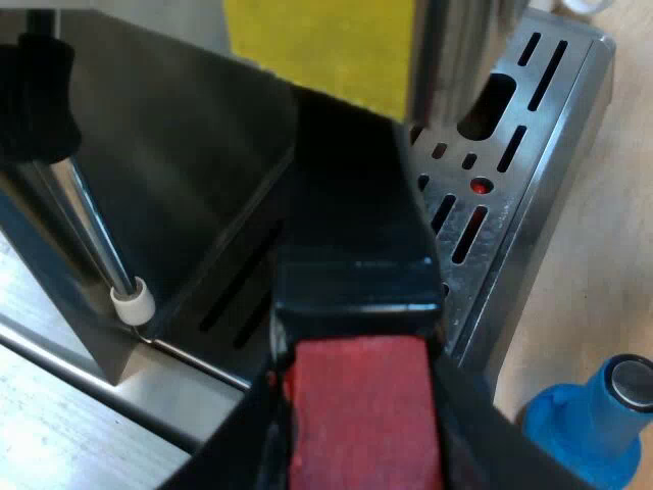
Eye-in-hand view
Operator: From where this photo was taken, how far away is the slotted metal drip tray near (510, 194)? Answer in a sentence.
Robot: Looking through the camera, the slotted metal drip tray near (510, 194) is about 11.7 in away.
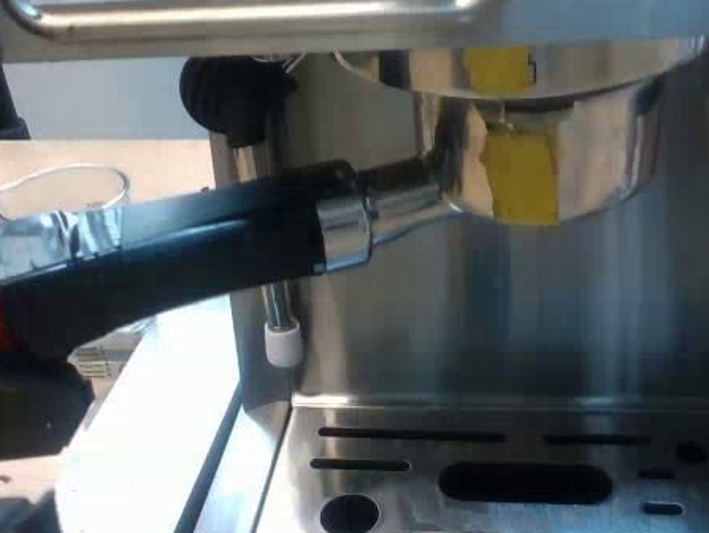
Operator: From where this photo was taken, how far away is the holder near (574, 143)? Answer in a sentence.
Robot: Looking through the camera, the holder near (574, 143) is about 8.4 in away.
